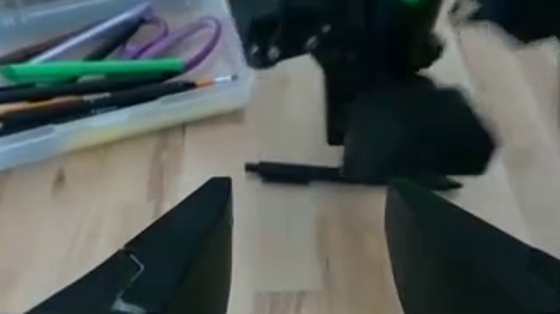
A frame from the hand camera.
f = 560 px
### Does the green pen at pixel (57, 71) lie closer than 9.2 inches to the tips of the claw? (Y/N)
N.

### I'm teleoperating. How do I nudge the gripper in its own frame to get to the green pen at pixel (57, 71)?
6.2 inches left; 2.3 inches down; 11.4 inches forward.

